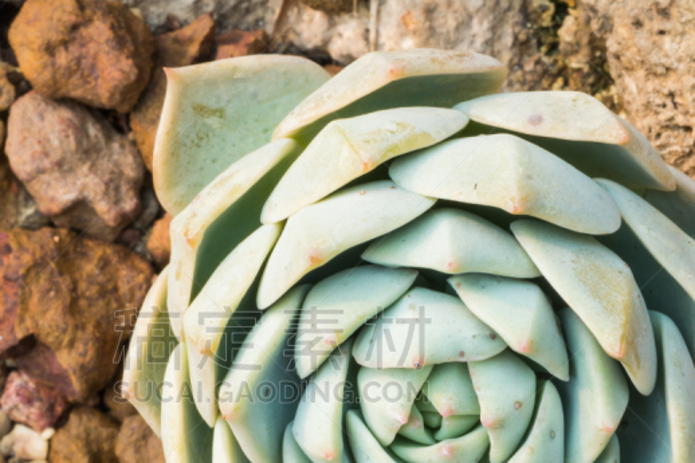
Question: Does the brown rock at (63, 305) or the fleshy leaf at (509, 180) sit farther from the camera?
[A] the fleshy leaf
[B] the brown rock
Answer: B

